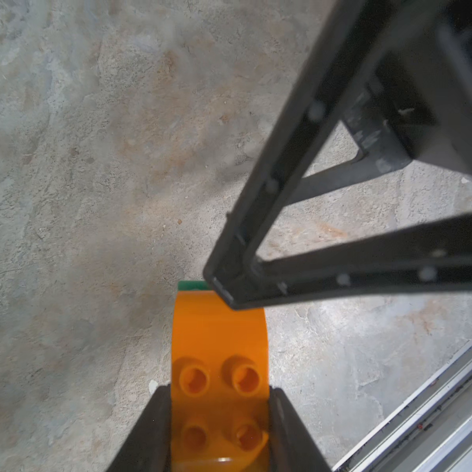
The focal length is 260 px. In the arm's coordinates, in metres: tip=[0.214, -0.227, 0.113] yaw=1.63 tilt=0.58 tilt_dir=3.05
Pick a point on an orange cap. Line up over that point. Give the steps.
Orange cap: at (218, 359)
Where the gripper would land: (224, 398)
Error right in the picture ≈ -0.004 m
Error up in the picture ≈ 0.018 m
Picture right, in the arm's axes = (cos(yaw), sin(yaw)) = (cos(1.63), sin(1.63)) = (-0.059, 0.998)
Picture up, in the arm's axes = (-sin(yaw), cos(yaw)) = (-0.998, -0.059)
Move = error right × picture right + error up × picture up = -0.004 × (-0.059, 0.998) + 0.018 × (-0.998, -0.059) = (-0.018, -0.005) m
Target = tip + move = (0.214, -0.227) + (-0.018, -0.005) = (0.196, -0.232) m
Distance to move = √((-0.018)² + (-0.005)²) = 0.019 m
Already lined up (within 0.02 m)? 0.019 < 0.02, so yes
